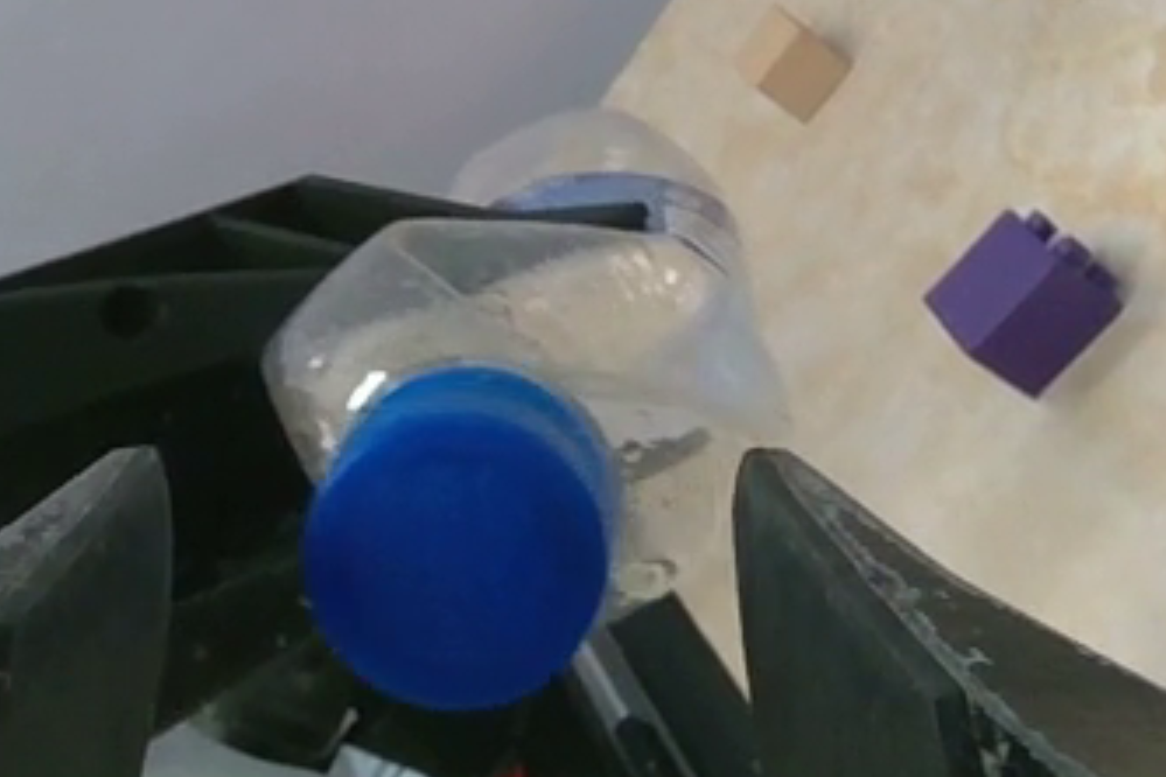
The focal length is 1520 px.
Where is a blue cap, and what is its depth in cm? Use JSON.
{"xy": [456, 551], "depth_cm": 14.5}
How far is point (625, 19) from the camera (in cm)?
82.0
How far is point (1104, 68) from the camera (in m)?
0.489
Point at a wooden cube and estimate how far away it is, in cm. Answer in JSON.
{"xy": [796, 64], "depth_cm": 60.3}
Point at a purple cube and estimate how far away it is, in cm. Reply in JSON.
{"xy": [1024, 299], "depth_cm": 43.0}
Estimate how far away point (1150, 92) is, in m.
0.470
